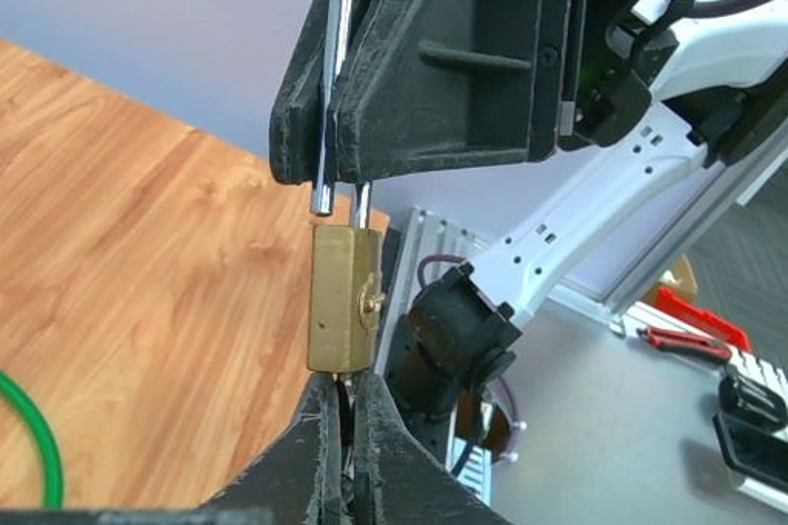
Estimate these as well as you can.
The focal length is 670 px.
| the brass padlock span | 27 mm |
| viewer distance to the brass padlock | 123 mm |
